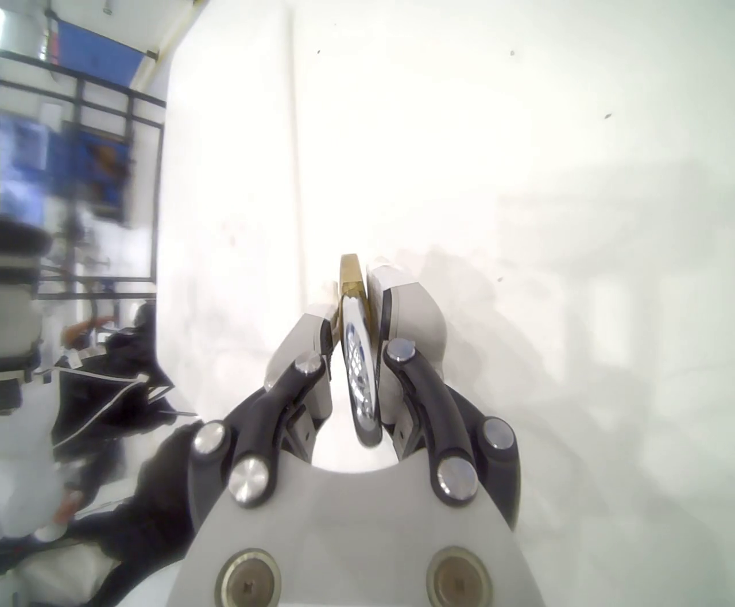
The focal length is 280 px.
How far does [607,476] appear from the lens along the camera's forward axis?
3.75 inches

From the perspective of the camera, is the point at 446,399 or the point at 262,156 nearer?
the point at 446,399

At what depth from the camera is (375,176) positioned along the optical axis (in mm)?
168

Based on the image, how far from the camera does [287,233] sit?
0.228 metres

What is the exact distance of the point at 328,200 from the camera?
0.196 metres

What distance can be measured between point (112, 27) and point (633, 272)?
151.33 inches

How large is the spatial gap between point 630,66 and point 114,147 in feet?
14.257

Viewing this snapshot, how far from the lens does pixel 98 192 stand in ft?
9.443

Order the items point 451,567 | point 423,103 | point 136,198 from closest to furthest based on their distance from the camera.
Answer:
point 451,567
point 423,103
point 136,198

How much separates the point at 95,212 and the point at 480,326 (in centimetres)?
412.8

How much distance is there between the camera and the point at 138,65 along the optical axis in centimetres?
259.1

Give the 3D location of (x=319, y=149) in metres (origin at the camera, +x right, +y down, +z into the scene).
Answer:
(-0.031, -0.105, 0.201)

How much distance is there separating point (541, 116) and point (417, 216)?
0.224 feet

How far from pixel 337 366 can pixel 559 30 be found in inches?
8.24

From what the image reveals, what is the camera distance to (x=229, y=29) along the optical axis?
12.02 inches

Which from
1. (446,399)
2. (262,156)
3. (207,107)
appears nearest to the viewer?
(446,399)

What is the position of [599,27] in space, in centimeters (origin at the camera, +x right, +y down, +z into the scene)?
(9.3, -10.2, 9.3)

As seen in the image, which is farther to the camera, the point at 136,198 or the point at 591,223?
the point at 136,198

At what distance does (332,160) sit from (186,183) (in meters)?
0.320

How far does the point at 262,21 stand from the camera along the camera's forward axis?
0.833 feet

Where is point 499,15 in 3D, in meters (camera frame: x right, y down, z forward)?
(0.065, -0.128, 0.117)

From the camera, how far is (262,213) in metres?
0.255

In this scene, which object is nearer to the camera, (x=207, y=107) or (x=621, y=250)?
(x=621, y=250)
